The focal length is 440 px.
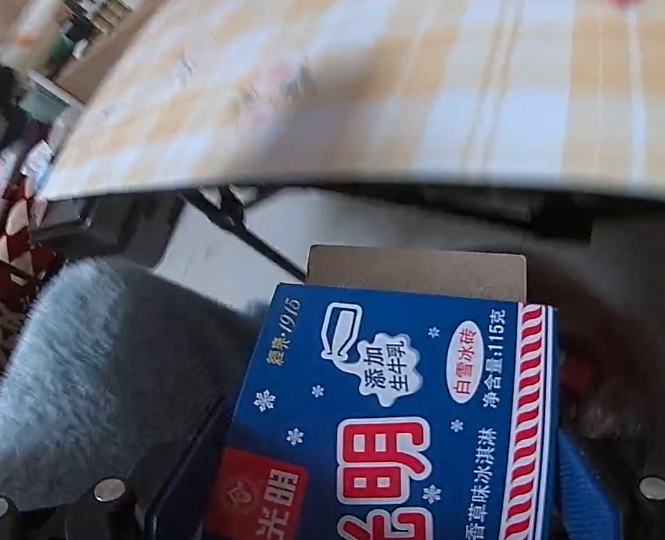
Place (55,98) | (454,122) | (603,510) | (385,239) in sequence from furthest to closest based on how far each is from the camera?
(55,98)
(385,239)
(454,122)
(603,510)

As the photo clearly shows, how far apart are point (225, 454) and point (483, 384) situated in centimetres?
6.5

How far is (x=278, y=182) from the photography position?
8.61 inches

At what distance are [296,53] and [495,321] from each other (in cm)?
23.1

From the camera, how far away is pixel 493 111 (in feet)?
0.53

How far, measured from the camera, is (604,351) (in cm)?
29.7

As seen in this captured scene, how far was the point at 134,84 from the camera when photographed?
1.511 feet

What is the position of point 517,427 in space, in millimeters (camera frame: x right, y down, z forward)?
(42, 36, 90)

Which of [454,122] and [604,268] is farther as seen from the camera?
[604,268]

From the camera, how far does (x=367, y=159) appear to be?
18.6 centimetres

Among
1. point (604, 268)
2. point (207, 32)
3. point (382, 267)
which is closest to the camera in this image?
point (382, 267)

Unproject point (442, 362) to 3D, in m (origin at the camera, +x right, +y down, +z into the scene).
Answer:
(0.026, 0.023, 0.104)

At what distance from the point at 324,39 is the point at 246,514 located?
26.2 cm

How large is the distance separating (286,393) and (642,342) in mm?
582

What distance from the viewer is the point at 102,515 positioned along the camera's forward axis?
65 mm

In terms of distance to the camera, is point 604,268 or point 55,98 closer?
point 604,268

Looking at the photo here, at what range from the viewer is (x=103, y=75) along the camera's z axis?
4.257 feet

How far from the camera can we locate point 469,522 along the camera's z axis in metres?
0.08

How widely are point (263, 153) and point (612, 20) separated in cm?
18.8

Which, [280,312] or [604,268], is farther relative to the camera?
[604,268]

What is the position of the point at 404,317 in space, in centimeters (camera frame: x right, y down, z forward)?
(1.9, 1.2, 11.3)

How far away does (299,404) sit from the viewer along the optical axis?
104 mm

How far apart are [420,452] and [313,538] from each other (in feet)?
0.10
